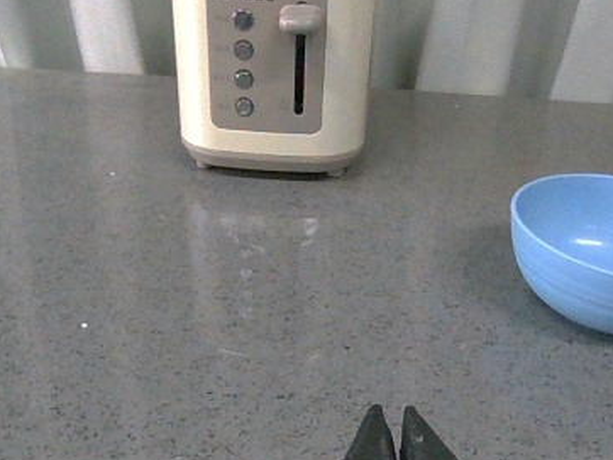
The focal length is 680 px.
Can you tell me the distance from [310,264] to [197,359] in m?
0.116

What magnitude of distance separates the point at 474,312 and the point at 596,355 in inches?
2.80

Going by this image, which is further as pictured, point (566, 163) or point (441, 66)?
point (441, 66)

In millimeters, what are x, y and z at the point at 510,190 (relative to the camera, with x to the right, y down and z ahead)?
(167, -32, 555)

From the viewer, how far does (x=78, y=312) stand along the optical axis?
384mm

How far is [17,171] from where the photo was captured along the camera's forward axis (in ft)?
1.842

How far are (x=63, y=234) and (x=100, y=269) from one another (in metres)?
0.061

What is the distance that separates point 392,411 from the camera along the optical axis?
317 mm

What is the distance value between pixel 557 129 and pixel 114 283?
49.7cm

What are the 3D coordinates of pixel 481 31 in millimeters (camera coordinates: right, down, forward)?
(195, -219, 766)

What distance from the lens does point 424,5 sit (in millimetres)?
773

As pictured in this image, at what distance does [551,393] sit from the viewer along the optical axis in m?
0.331

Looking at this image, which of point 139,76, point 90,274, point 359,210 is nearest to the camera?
point 90,274

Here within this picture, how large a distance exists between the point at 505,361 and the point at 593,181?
0.503ft

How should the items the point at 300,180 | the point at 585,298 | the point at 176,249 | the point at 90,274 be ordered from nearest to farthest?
the point at 585,298
the point at 90,274
the point at 176,249
the point at 300,180

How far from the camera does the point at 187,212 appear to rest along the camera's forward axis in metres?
0.502

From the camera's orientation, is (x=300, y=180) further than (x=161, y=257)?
Yes

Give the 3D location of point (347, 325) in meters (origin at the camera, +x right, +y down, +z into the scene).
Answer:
(0.023, 0.054, 0.379)

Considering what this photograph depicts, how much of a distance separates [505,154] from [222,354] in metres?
0.382

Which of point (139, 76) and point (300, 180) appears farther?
point (139, 76)

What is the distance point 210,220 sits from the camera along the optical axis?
0.489 metres

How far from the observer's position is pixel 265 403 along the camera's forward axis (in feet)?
1.049

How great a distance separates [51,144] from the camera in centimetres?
61.9
